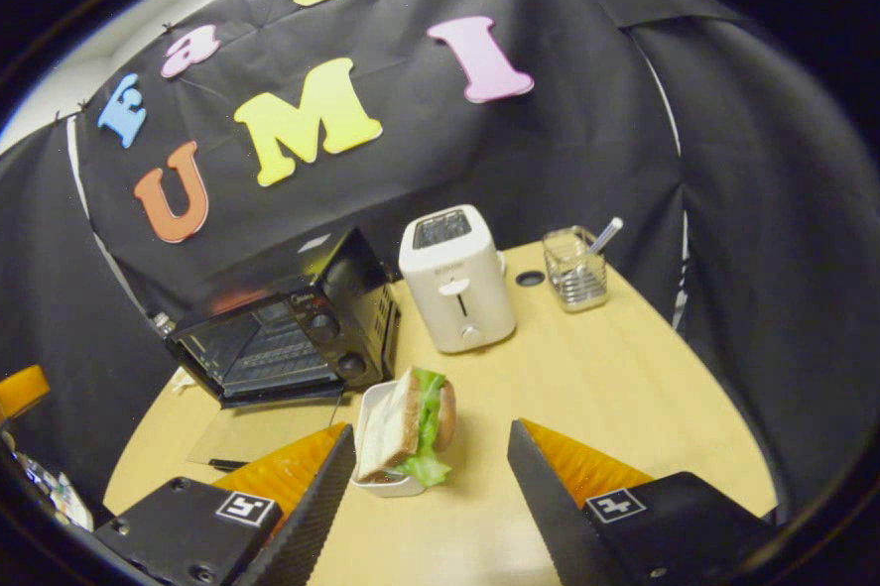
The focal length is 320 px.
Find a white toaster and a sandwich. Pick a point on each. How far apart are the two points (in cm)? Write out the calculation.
White toaster: pixel (448, 260), depth ≈ 36.5 cm
Sandwich: pixel (409, 423), depth ≈ 22.3 cm
Offset in the image plane ≈ 16.5 cm
Depth offset = 36.5 - 22.3 = 14.2 cm
Straight-line distance = √(offset in the image plane² + depth offset²) = √(16.5² + 14.2²) = 21.8 cm
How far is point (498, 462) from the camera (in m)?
0.272
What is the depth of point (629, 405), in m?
0.263
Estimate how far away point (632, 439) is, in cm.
22.8
